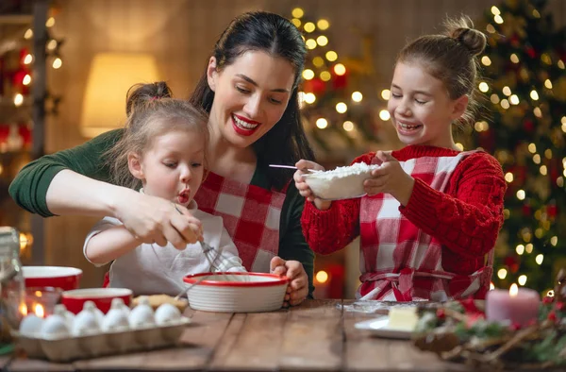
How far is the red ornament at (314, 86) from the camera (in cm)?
608.9
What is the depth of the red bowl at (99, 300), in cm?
238.2
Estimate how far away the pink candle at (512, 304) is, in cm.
227.4
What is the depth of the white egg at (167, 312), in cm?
229.5
